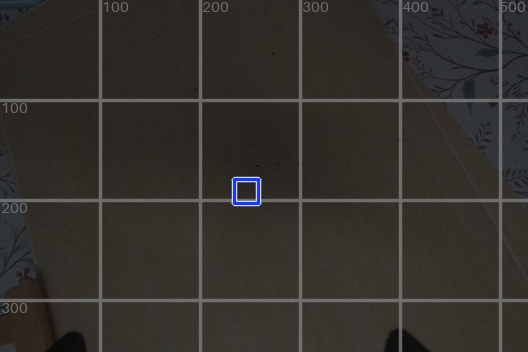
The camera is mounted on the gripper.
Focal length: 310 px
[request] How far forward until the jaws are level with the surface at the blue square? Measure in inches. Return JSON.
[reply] {"value_in": 4.8}
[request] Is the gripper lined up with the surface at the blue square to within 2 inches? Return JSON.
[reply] {"value": true}
